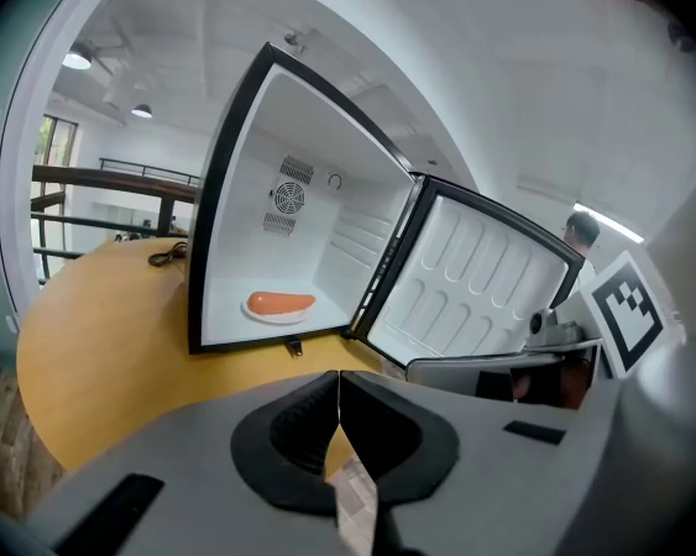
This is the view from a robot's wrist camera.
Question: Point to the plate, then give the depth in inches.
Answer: (275, 319), 15 in

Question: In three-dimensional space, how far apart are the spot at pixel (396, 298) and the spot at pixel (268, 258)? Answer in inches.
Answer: approximately 14 in

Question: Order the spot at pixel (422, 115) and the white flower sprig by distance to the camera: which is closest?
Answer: not in the image

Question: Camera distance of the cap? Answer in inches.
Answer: cap not found

